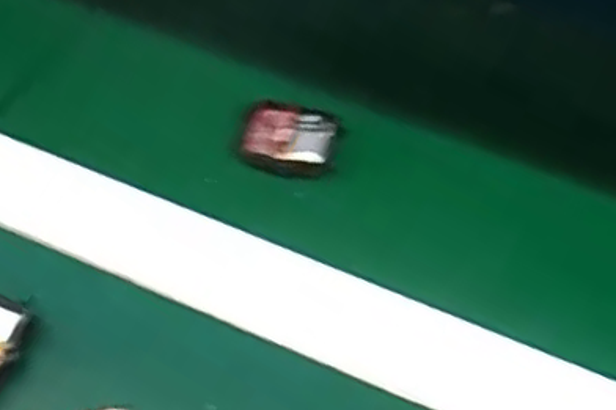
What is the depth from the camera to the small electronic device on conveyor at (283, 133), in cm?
44.2
